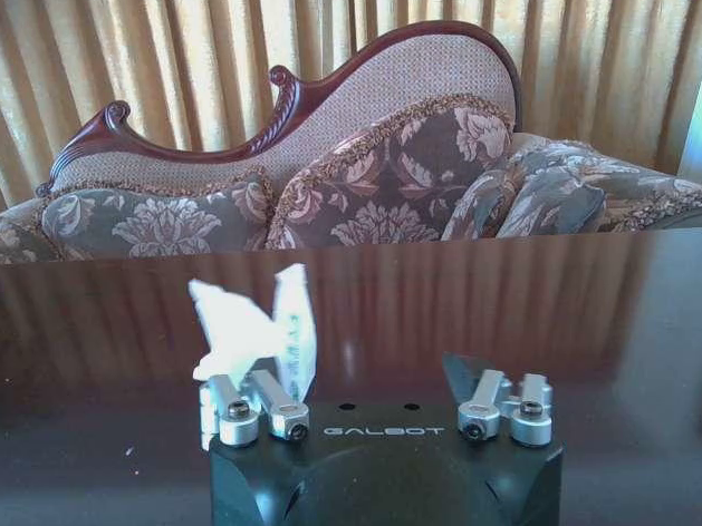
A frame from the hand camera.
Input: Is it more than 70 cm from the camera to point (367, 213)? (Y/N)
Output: Y.
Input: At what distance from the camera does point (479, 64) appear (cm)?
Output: The camera is 140.0 cm from point (479, 64).
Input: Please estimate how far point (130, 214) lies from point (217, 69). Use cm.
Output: It comes to 91.6 cm.
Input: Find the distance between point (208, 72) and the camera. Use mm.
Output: That's 1890 mm.
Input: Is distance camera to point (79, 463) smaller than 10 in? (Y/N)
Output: Y.
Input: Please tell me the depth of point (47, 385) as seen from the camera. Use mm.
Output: Looks like 237 mm.
